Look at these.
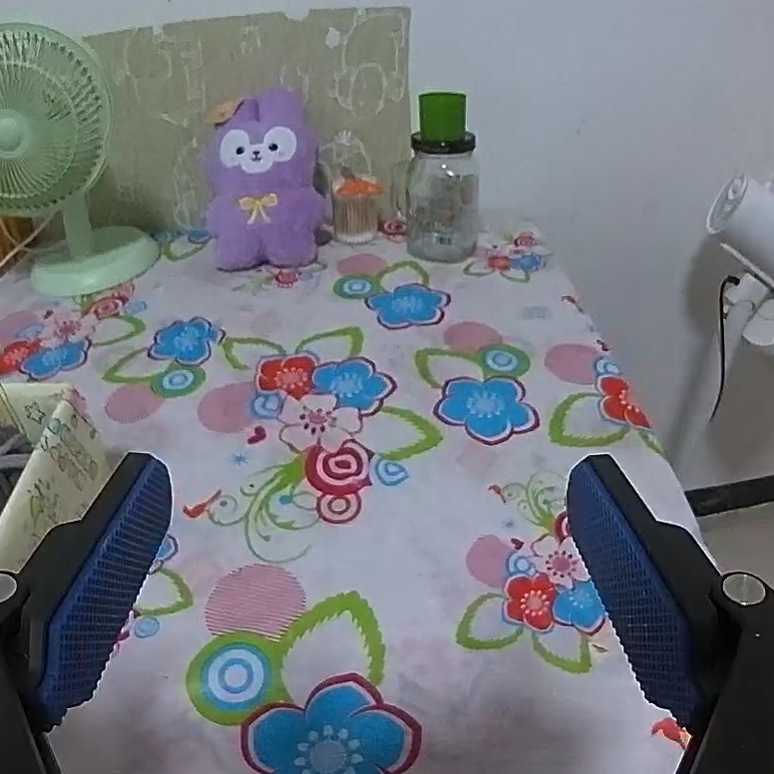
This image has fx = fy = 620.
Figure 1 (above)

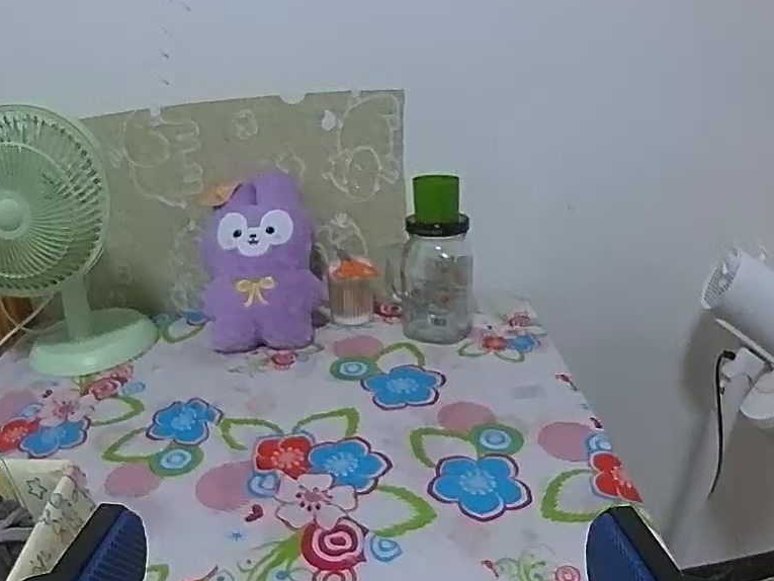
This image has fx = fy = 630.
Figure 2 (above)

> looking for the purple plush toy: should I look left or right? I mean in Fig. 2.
left
